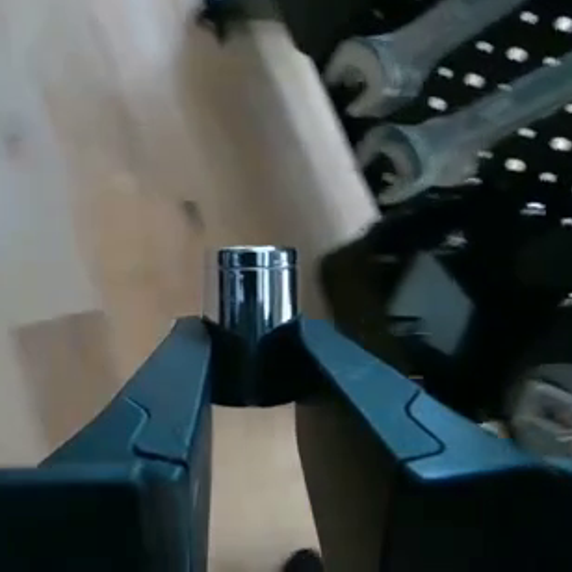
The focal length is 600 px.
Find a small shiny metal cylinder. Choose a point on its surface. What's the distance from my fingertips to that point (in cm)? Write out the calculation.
Where the fingertips would meet: at (257, 345), depth ≈ 10.9 cm
Small shiny metal cylinder: at (253, 286), depth ≈ 10.0 cm
Ahead = object depth - fingertip depth = 10.0 - 10.9 = -0.9 cm
Right of the fingertips ≈ -0.1 cm
Down from the fingertips ≈ -1.1 cm
Straight-line distance = sqrt(ahead^2 + right^2 + down^2) = sqrt((-0.9)^2 + (-0.1)^2 + (-1.1)^2) = 1.4 cm
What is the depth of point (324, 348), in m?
0.090
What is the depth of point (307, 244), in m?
0.375
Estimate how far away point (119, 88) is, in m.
0.335
